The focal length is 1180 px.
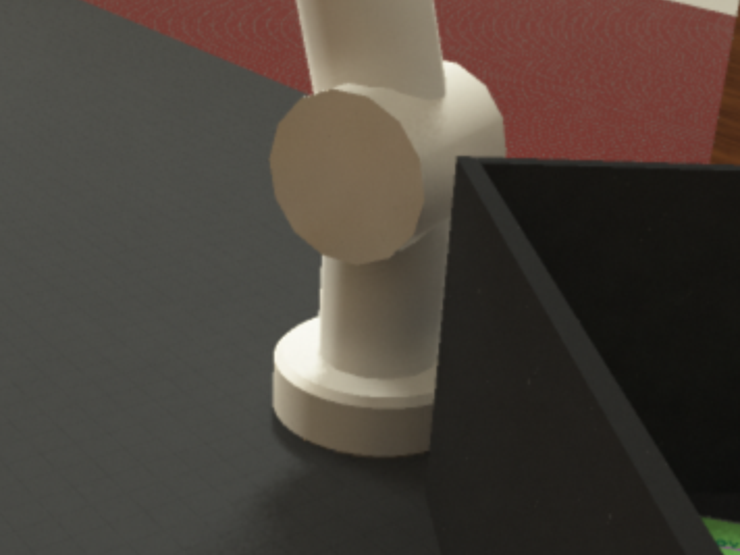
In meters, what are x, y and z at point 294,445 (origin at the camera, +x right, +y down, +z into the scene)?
(-0.038, 0.085, 0.602)

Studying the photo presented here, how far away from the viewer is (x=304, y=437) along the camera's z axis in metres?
0.601

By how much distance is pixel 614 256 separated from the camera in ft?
1.695

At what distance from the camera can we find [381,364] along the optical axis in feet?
1.953

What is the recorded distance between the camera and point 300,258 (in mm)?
829

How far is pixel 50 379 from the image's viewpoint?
2.138ft

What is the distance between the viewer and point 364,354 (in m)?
0.594

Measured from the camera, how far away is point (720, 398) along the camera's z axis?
55.3 centimetres

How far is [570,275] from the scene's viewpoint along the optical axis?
0.518m

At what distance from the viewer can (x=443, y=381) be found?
522mm
